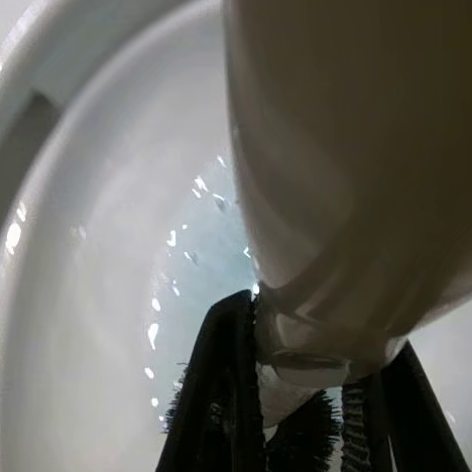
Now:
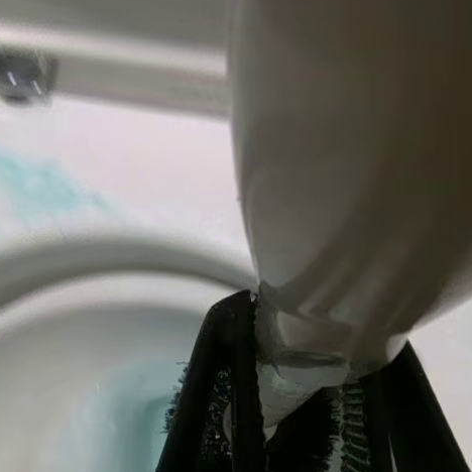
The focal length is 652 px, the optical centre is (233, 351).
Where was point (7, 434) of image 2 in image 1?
[201, 119]
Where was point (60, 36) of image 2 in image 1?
out of view
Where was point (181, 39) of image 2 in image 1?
out of view
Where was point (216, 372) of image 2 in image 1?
on the gripper
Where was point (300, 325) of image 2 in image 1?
on the gripper
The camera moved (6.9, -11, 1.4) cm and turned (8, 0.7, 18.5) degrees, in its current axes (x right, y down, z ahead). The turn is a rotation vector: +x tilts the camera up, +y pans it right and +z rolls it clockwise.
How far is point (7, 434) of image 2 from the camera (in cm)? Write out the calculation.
In image 1: (201, 119)
Lens distortion: small
Without the rotation = (201, 119) rotated by (-8, -0.7, -18.5) degrees = (139, 238)
Shift in y = 238 - 434 = -196 px
Pixels from centre = 238 - 351 = -113 px
Depth = (focal length · move down - pixels from centre · move ahead) / shift = (652 · (-11) - (-113) · 1.4) / (-196) = (-7172 - (-158.2)) / (-196) = -7013.8 / (-196) = 35.8 cm
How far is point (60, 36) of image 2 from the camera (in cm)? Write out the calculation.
In image 1: out of view, so can't triangulate
Depth ≈ 21.8 cm
